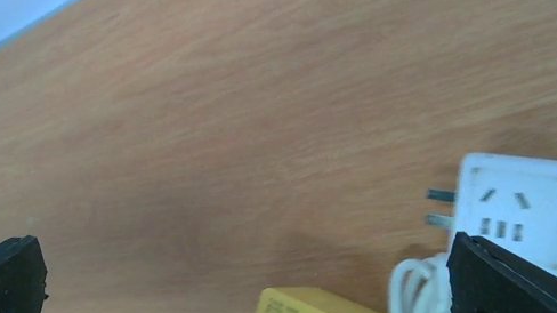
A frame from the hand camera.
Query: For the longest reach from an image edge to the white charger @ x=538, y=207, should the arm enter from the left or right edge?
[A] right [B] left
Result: B
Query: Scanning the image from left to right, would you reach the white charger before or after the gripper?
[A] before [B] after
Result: B
